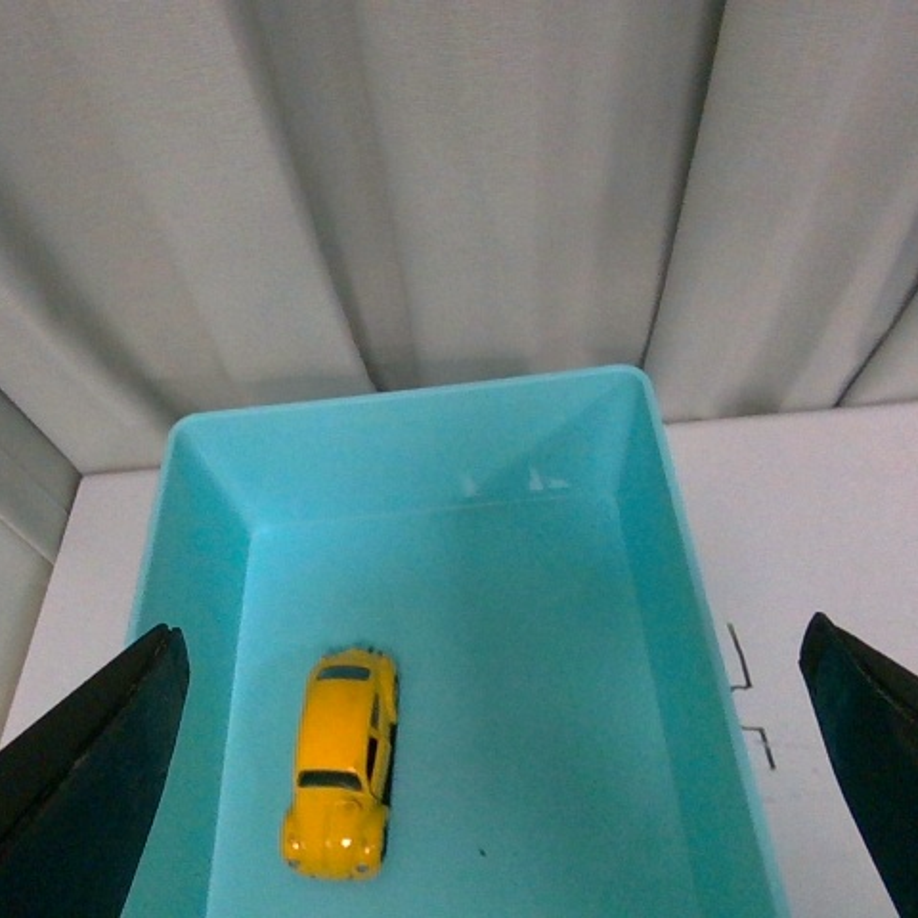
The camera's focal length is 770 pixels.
Compute the lateral displacement of the turquoise bin at x=660, y=498 from the center of the fingertips.
[A] left 10.3 cm
[B] right 10.3 cm
=> B
If the gripper moves 8.4 cm in the direction it points, is it still short of the yellow beetle toy at x=341, y=764, or not?
[A] Yes
[B] No
=> A
Is the yellow beetle toy at x=341, y=764 on the left or right of the gripper as seen in the photo?
[A] right
[B] left
=> B
